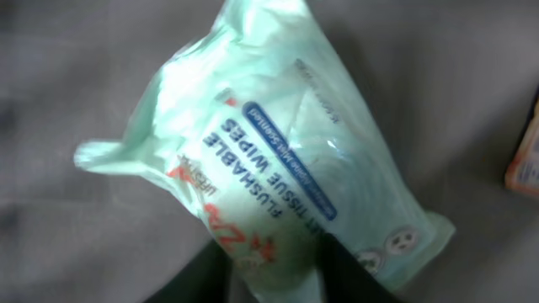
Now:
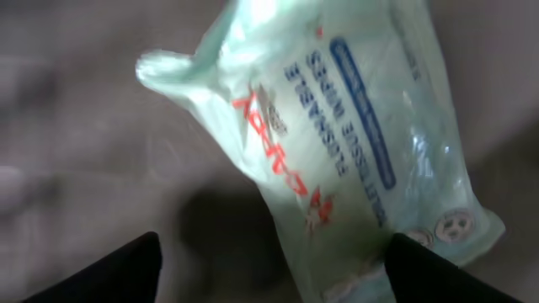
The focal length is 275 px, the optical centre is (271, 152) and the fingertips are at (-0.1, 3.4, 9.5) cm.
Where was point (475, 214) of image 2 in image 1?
[419, 227]
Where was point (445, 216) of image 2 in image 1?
[391, 234]
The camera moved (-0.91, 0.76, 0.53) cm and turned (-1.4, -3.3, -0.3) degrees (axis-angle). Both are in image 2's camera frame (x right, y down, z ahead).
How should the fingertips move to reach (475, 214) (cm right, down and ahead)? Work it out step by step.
In image 1: (419, 227)
Lens distortion: small
With the camera's turn undone = (419, 227) rotated by (1.4, 3.3, 0.3) degrees = (439, 223)
Parallax in x = 439 − 475 = -36 px
Pixels from centre = 439 − 271 = 168 px
Depth = (focal length × move right − pixels from centre × move ahead) ÷ parallax = (275 × (-0.91) − 168 × 0.53) ÷ (-36) = (-250.25 − 89.04) ÷ (-36) = -339.29 ÷ (-36) = 9.4 cm
Right of the camera = (x − centre x) × depth ÷ focal length = (475 − 271) × 9.4 ÷ 275 = 7.0 cm
Down from the camera = (y − centre y) × depth ÷ focal length = (214 − 152) × 9.4 ÷ 275 = 2.1 cm
Offset = (right, down, depth) − fingertips = (7.0, 2.1, 9.4) − (-0.1, 3.4, 9.5) = (7.1, -1.3, -0.1) cm
Between the fingers? no
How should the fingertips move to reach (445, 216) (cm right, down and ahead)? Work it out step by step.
In image 1: (391, 234)
Lens distortion: small
With the camera's turn undone = (391, 234) rotated by (1.4, 3.3, 0.3) degrees = (409, 230)
Parallax in x = 409 − 445 = -36 px
Pixels from centre = 409 − 271 = 138 px
Depth = (focal length × move right − pixels from centre × move ahead) ÷ parallax = (275 × (-0.91) − 138 × 0.53) ÷ (-36) = (-250.25 − 73.14) ÷ (-36) = -323.39 ÷ (-36) = 9.0 cm
Right of the camera = (x − centre x) × depth ÷ focal length = (445 − 271) × 9.0 ÷ 275 = 5.7 cm
Down from the camera = (y − centre y) × depth ÷ focal length = (216 − 152) × 9.0 ÷ 275 = 2.1 cm
Offset = (right, down, depth) − fingertips = (5.7, 2.1, 9.0) − (-0.1, 3.4, 9.5) = (5.8, -1.3, -0.5) cm
Between the fingers? no
